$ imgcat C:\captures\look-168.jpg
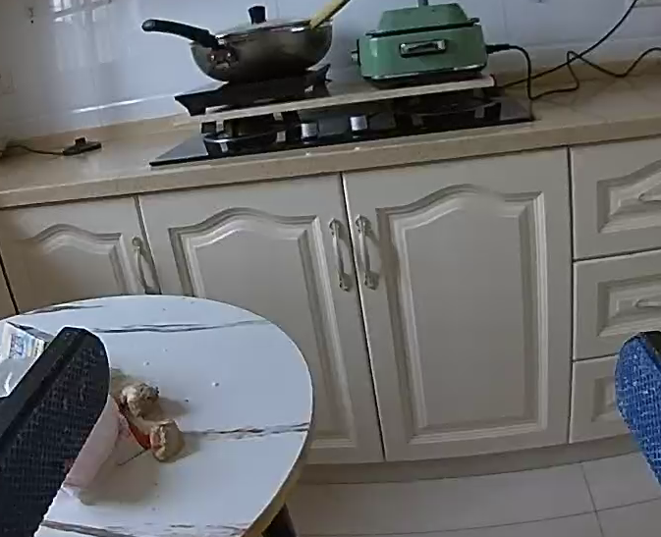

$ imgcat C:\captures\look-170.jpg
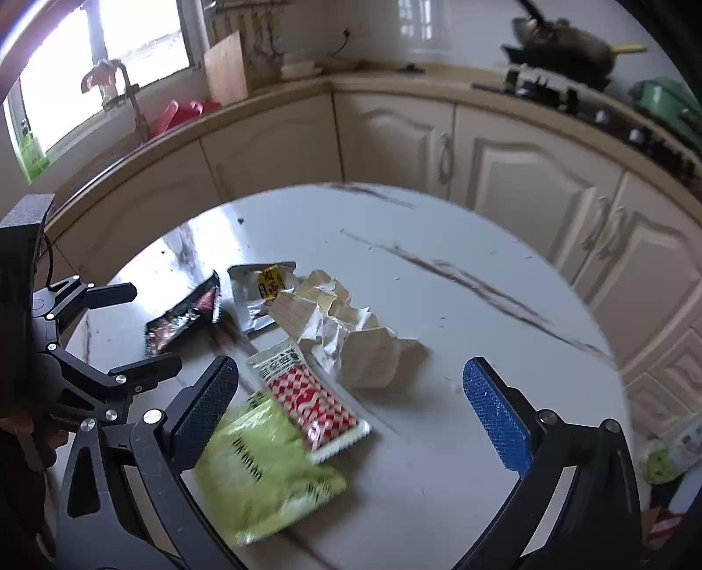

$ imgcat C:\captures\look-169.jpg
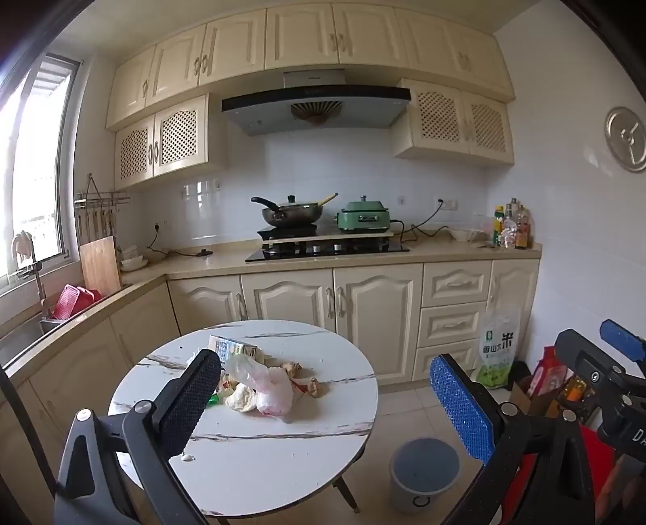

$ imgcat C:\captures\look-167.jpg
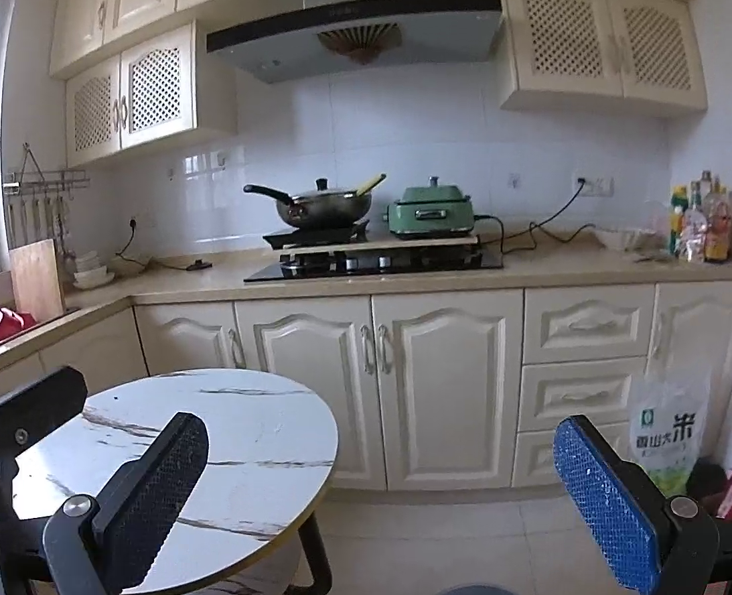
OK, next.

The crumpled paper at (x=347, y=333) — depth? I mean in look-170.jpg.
Around 13.9 centimetres.
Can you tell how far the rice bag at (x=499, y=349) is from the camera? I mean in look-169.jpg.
126.0 centimetres.
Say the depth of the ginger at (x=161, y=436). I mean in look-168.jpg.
Estimated at 48.4 centimetres.
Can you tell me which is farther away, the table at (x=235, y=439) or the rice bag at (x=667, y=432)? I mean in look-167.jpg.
The rice bag is further away.
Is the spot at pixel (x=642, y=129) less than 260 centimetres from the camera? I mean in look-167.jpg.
yes
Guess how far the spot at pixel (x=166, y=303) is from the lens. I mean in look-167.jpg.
About 120.5 centimetres.
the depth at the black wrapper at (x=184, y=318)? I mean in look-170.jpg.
Roughly 19.0 centimetres.
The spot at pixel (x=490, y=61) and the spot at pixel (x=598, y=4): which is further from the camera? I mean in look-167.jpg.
The spot at pixel (x=490, y=61) lies farther out.
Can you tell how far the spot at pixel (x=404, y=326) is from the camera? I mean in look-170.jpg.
The depth is 18.0 centimetres.
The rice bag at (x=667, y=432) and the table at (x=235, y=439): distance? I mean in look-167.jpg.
Just about 123.6 centimetres.
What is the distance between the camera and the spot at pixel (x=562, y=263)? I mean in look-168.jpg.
Looks like 108.3 centimetres.
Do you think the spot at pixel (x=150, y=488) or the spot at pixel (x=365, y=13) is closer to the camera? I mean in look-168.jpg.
Should be the spot at pixel (x=150, y=488).
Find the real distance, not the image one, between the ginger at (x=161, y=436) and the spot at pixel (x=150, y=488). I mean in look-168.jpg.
About 5.5 centimetres, straight-line.
